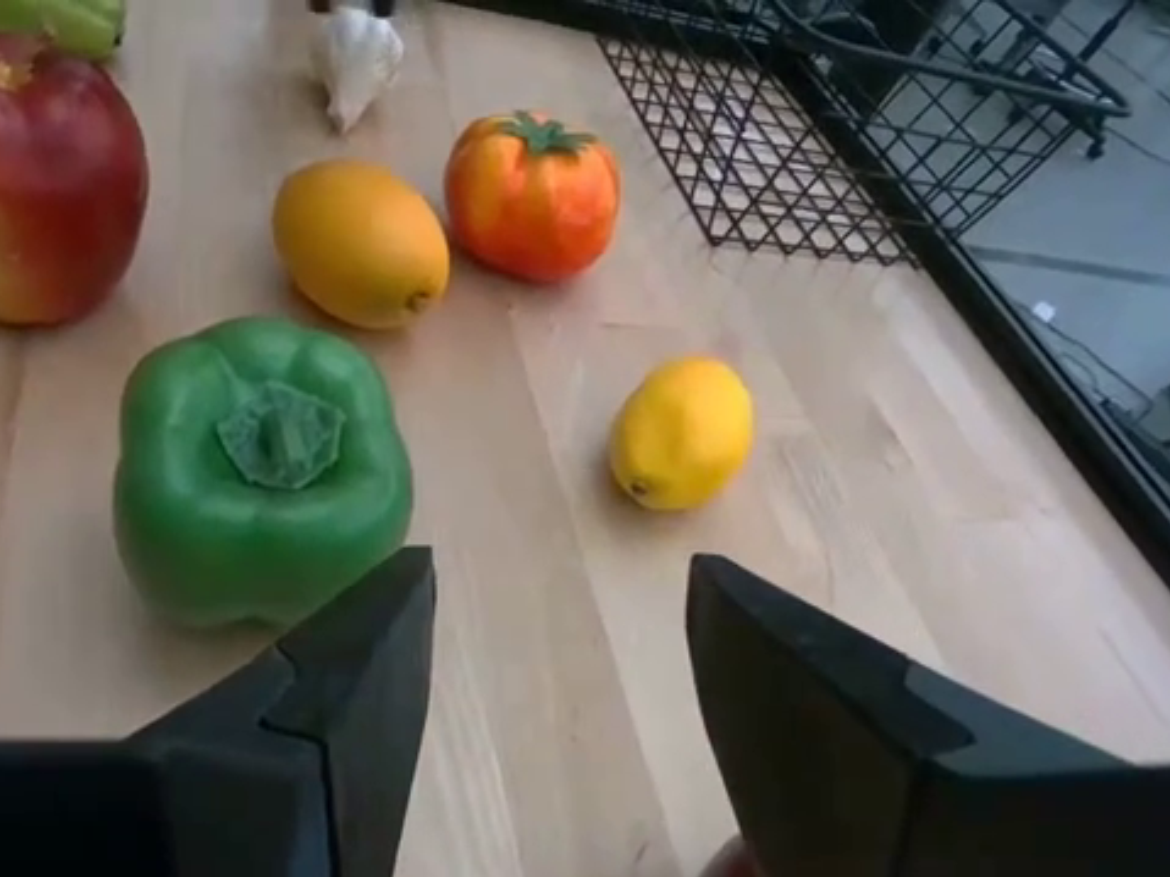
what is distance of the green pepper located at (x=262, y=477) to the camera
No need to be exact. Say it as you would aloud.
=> nineteen centimetres
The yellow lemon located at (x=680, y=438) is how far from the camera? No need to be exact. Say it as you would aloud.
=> twenty-eight centimetres
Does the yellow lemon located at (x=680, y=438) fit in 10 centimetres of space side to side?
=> yep
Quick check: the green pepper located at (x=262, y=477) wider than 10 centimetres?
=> nope
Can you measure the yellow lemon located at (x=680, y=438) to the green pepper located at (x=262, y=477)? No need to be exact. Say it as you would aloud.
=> sixteen centimetres
